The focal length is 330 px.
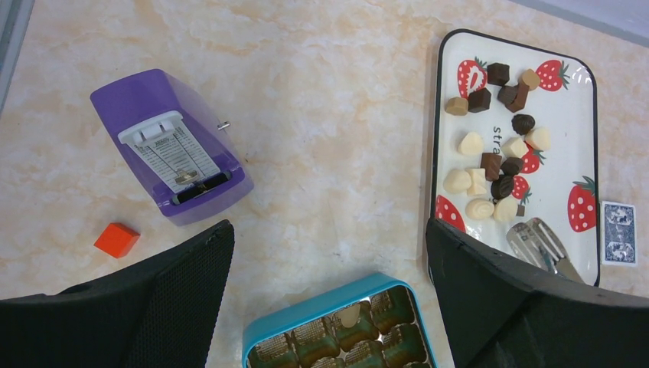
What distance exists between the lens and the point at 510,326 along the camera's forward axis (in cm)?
8.0

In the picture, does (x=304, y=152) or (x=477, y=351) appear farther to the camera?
(x=304, y=152)

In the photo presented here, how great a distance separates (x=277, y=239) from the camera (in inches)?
14.63

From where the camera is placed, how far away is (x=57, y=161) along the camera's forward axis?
32.8cm

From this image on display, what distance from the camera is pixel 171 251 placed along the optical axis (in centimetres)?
10.4

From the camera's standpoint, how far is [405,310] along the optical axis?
14.22 inches

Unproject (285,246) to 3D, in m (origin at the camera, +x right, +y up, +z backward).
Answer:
(-0.050, -0.070, -0.373)

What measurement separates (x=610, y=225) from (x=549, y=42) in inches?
11.14

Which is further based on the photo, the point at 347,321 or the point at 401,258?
the point at 401,258

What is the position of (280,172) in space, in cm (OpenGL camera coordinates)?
(-5.7, 1.4, -38.1)

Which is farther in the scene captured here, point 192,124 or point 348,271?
point 348,271

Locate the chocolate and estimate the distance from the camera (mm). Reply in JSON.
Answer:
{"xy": [490, 165], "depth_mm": 430}

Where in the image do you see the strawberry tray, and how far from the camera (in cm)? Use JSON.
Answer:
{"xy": [563, 153], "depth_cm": 47.8}

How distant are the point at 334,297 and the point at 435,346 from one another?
0.508ft

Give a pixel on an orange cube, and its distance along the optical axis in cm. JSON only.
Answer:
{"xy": [116, 239], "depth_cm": 31.2}

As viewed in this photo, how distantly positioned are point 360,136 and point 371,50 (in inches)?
4.51

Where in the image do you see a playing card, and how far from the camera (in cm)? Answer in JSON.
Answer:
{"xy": [619, 232], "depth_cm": 46.7}

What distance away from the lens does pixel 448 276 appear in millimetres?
120

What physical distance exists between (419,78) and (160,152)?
0.34m

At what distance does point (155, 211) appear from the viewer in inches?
13.58

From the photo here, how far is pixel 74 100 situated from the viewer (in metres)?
0.34
